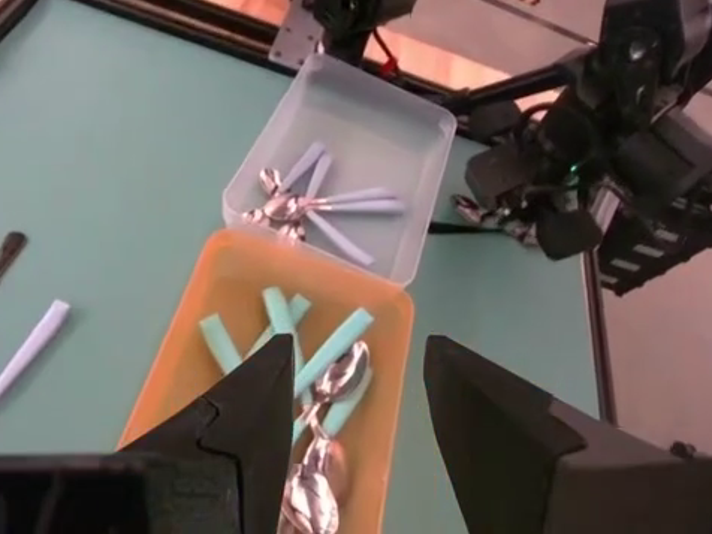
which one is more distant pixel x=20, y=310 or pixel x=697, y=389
pixel x=697, y=389

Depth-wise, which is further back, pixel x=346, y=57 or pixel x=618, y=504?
pixel x=346, y=57

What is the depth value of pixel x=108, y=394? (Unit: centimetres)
37.3 cm

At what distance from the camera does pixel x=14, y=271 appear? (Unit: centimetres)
39.5 cm

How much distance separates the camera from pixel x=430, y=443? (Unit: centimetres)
43.8 cm

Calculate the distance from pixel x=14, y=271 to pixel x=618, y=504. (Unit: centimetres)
47.2 cm

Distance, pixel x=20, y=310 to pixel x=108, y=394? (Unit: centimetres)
10.6 cm

